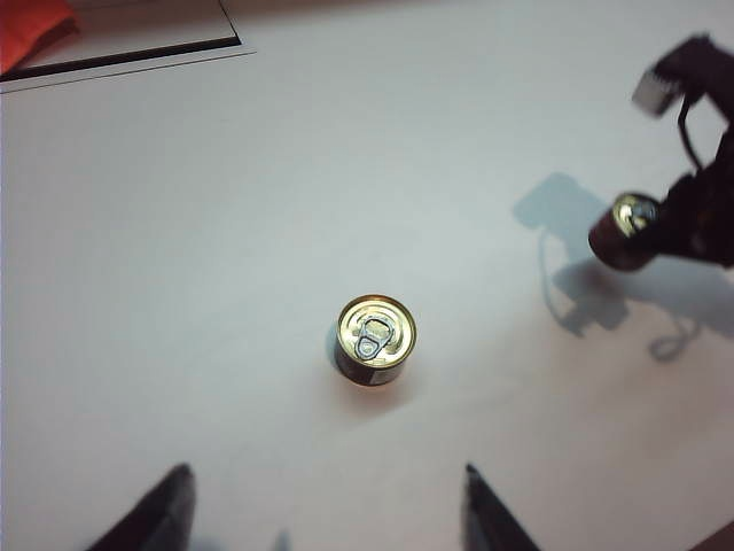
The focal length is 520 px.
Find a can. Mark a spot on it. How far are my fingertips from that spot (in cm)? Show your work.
Where the fingertips would meet: at (325, 485), depth ≈ 9.5 cm
Can: at (375, 327), depth ≈ 33.5 cm
Ahead = object depth − fingertip depth = 33.5 − 9.5 = 24.0 cm
Right of the fingertips ≈ 0.8 cm
Down from the fingertips ≈ -0.5 cm
Distance = √(ahead² + right² + down²) = √(24.0² + 0.8² + (-0.5)²) = 24.0 cm
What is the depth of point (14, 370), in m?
0.335
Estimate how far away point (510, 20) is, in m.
0.628
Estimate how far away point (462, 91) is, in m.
0.547
